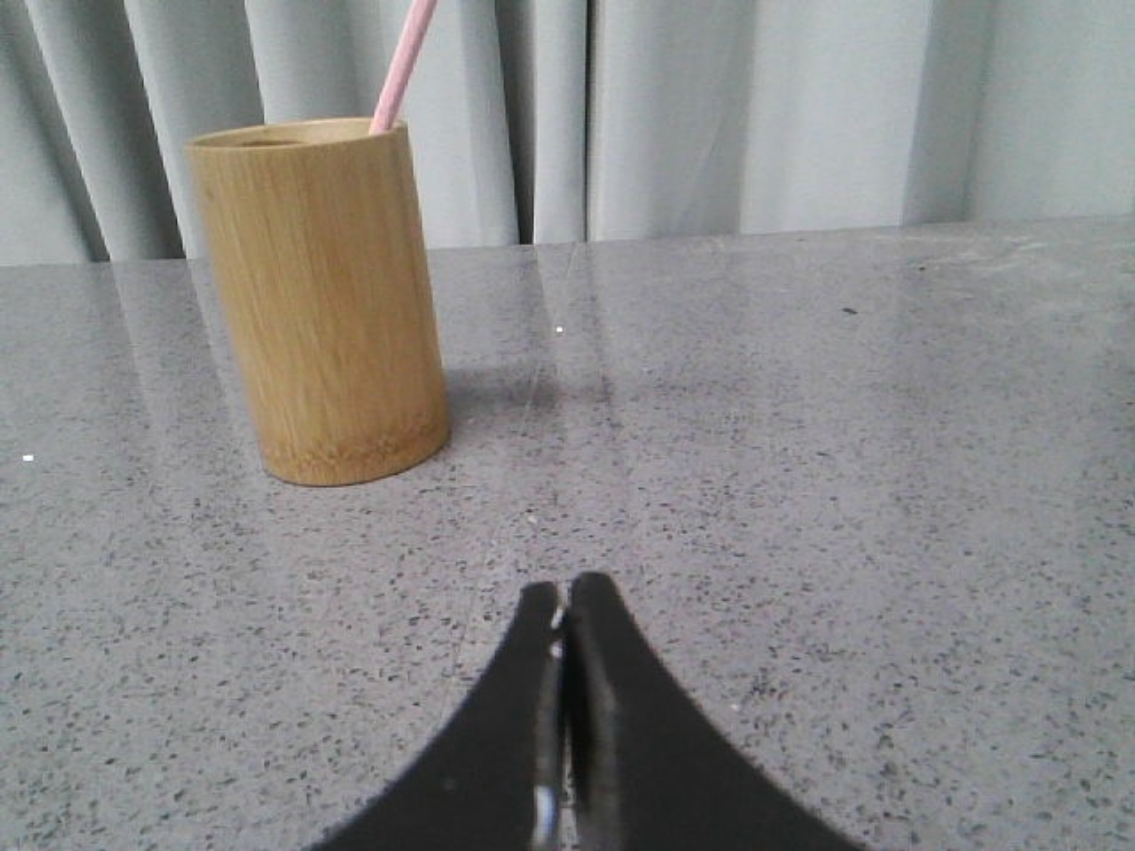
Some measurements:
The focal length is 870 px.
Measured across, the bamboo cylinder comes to 7.3 cm.
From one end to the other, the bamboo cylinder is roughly 15.1 cm.
